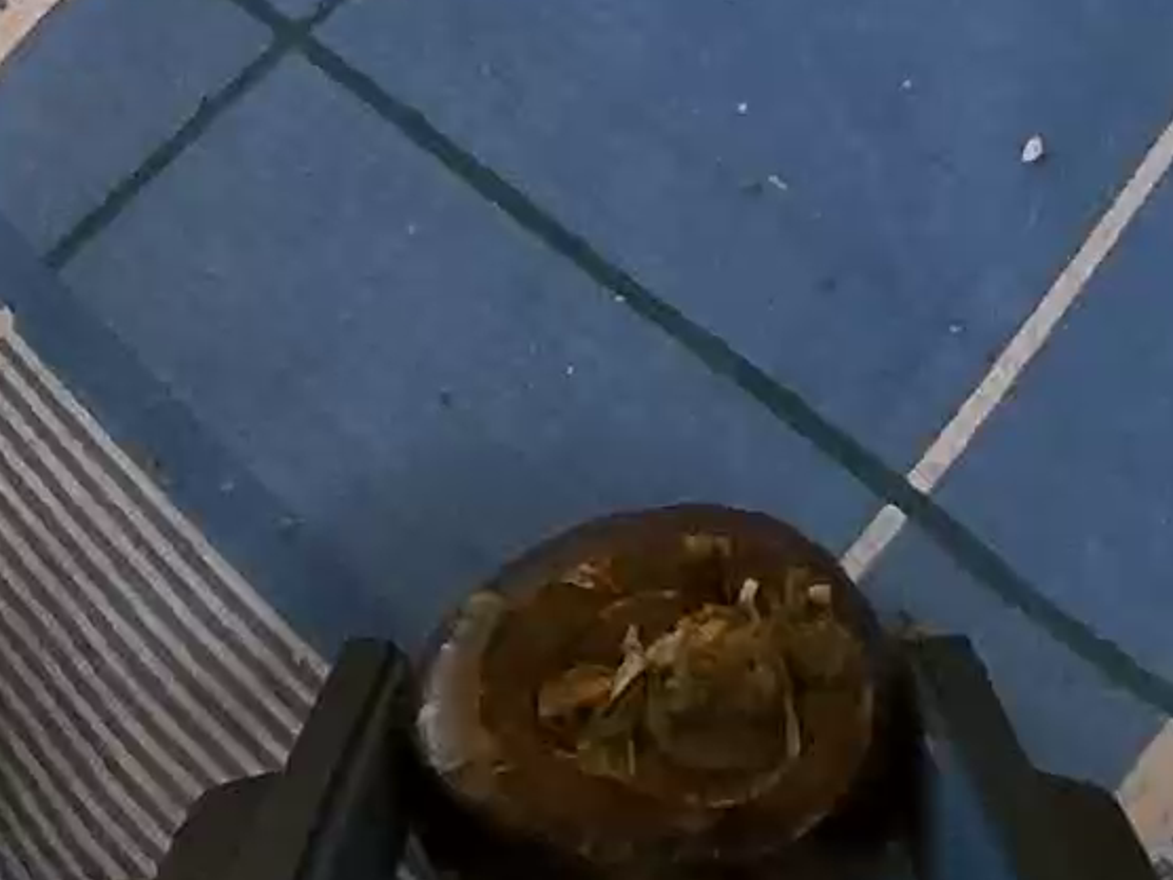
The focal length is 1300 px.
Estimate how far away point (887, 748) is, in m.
0.106
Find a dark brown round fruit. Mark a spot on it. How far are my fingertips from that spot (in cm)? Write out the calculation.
Where the fingertips would meet: at (663, 678), depth: about 12.9 cm
Dark brown round fruit: at (650, 752), depth: about 10.0 cm
Ahead = object depth - fingertip depth = 10.0 - 12.9 = -2.9 cm
Right of the fingertips: about -0.1 cm
Down from the fingertips: about -0.2 cm
Distance = sqrt(ahead^2 + right^2 + down^2) = sqrt((-2.9)^2 + (-0.1)^2 + (-0.2)^2) = 2.9 cm
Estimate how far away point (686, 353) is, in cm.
14.0
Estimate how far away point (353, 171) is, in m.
0.152
